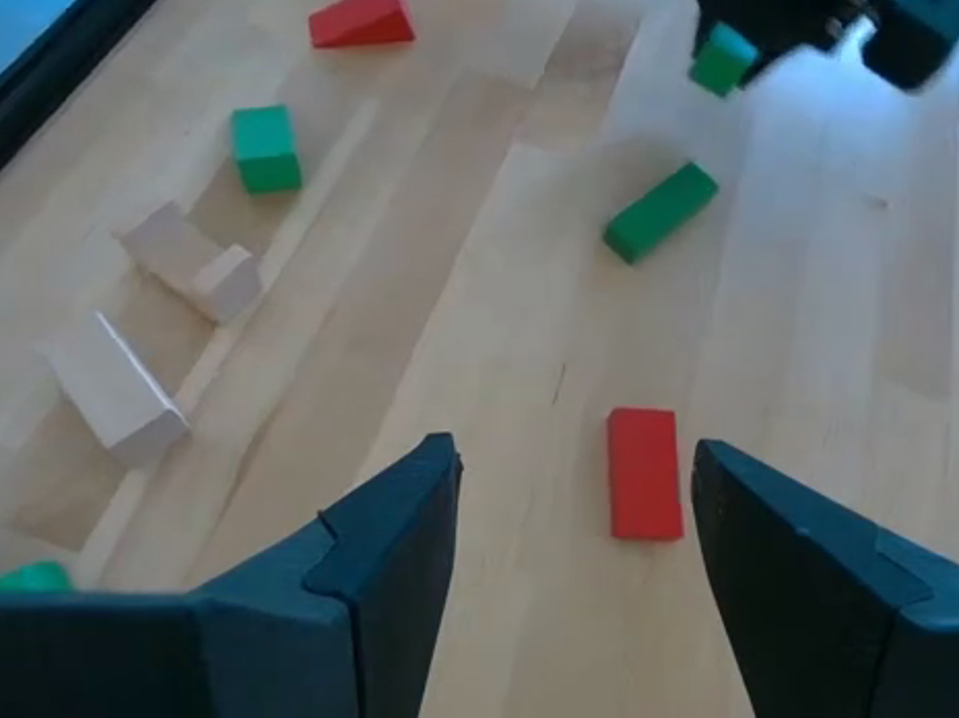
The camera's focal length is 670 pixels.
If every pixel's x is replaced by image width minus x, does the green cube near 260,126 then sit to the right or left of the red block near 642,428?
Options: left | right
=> right
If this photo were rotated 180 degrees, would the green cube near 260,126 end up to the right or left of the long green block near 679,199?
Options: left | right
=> right
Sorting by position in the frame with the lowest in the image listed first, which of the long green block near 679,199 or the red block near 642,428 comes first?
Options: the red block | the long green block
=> the red block
